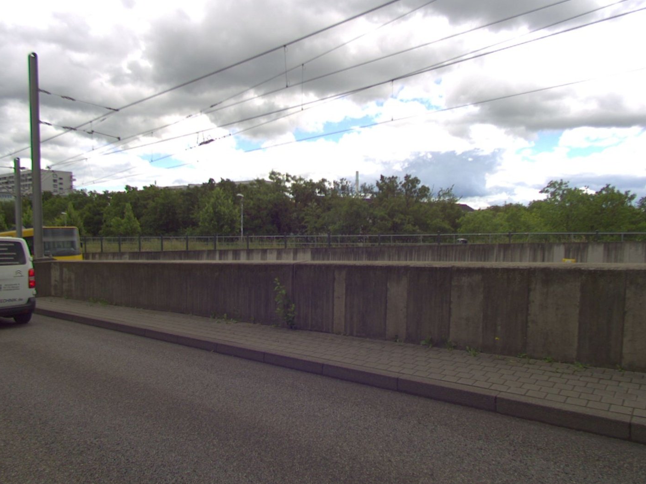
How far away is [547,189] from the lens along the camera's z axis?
37.9 metres

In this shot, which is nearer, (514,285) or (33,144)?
(514,285)

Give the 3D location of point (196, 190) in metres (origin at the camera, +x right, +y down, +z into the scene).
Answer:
(-21.02, -8.33, 75.27)

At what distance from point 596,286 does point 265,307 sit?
4.81m

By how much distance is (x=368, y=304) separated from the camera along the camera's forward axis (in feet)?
21.3

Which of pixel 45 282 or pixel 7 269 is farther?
pixel 45 282

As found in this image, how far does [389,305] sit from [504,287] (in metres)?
1.53

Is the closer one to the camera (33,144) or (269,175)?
(33,144)

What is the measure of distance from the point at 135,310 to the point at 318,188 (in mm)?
53589

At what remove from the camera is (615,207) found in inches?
1346

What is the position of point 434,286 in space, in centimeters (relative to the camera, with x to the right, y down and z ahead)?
(142, 55, 593)

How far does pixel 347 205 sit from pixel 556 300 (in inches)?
1885

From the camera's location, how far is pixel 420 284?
6018mm

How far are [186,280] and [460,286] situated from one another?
219 inches

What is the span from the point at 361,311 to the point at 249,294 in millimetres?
2320

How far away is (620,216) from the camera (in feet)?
112

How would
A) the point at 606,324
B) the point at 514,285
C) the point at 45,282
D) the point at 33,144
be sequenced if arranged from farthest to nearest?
the point at 33,144 → the point at 45,282 → the point at 514,285 → the point at 606,324

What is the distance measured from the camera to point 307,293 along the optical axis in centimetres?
715

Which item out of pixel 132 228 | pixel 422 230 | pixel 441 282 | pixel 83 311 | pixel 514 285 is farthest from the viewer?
pixel 422 230

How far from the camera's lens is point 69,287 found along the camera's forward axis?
40.6 feet

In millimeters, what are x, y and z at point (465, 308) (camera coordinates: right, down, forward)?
(1734, 788, 5681)

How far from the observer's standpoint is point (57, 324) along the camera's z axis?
9.63m

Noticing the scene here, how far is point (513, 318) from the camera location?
5.35 metres
